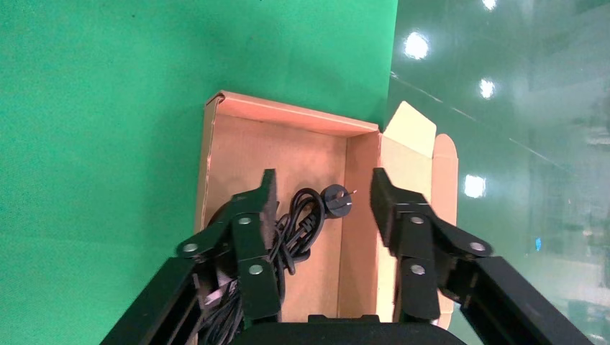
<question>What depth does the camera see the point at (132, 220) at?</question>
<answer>Around 9.7 in.</answer>
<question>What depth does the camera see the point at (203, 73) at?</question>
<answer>Around 11.0 in.</answer>
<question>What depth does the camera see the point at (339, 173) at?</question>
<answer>Around 14.1 in.</answer>
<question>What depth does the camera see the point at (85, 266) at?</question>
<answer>Around 9.1 in.</answer>
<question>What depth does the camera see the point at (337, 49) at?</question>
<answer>Around 14.2 in.</answer>
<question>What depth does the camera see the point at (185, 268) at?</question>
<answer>Around 3.8 in.</answer>
